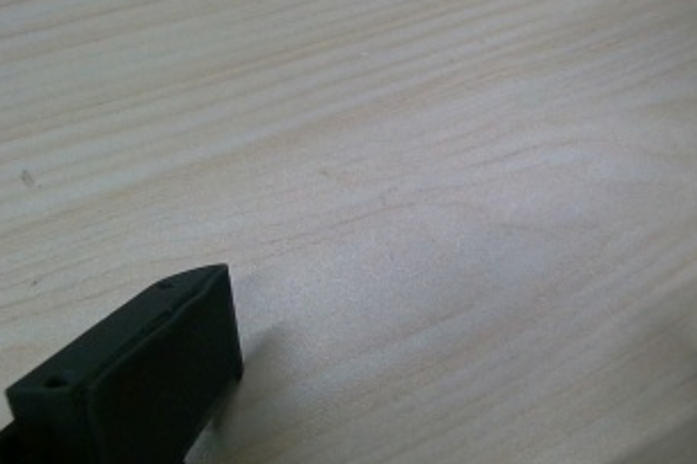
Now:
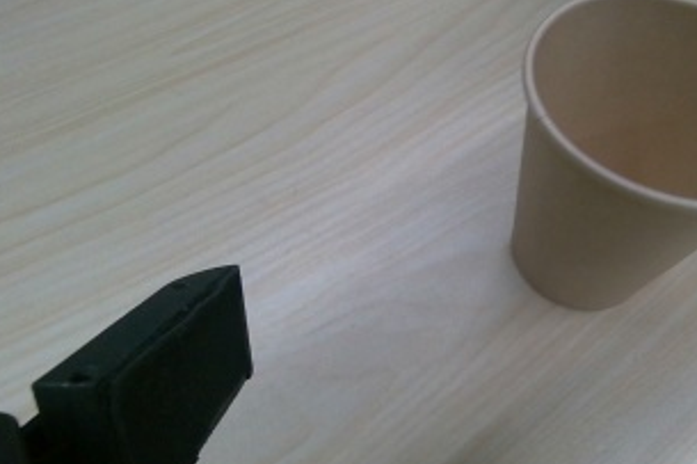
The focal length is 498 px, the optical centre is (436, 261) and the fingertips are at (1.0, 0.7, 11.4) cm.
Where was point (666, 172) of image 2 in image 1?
out of view
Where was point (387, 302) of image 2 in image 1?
[595, 140]
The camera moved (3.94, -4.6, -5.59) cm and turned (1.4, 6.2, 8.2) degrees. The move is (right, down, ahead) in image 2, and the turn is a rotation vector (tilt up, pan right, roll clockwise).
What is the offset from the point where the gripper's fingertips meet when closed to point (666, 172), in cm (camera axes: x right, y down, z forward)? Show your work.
In image 1: out of view, so can't triangulate
Depth by eye ≈ 17.6 cm
Right of the camera = (x − centre x) × depth / focal length = (666 − 436) × 17.6 / 498 = 8.1 cm
Down from the camera = (y − centre y) × depth / focal length = (172 − 261) × 17.6 / 498 = -3.1 cm
Offset = (right, down, depth) − fingertips = (8.1, -3.1, 17.6) − (1.0, 0.7, 11.4) = (7.1, -3.8, 6.2) cm
If I closed now, would that point be between the fingertips? no
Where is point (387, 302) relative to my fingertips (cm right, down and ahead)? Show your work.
In image 1: (595, 140)
Lens distortion: small
Corrected for the turn = (595, 140) rotated by (-1.4, -6.2, -8.2) degrees = (520, 139)
Shift in y = 139 − 302 = -163 px
Pixels from centre = 139 − 261 = -122 px
Depth = (focal length × move down − pixels from centre × move ahead) / shift = (498 × (-4.6) − (-122) × (-5.59)) / (-163) = (-2290.8 − 681.98) / (-163) = -2972.78 / (-163) = 18.2 cm
Right of the camera = (x − centre x) × depth / focal length = (387 − 436) × 18.2 / 498 = -1.8 cm
Down from the camera = (y − centre y) × depth / focal length = (302 − 261) × 18.2 / 498 = 1.5 cm
Offset = (right, down, depth) − fingertips = (-1.8, 1.5, 18.2) − (1.0, 0.7, 11.4) = (-2.8, 0.8, 6.8) cm
If I closed now, would that point be between the fingertips? no
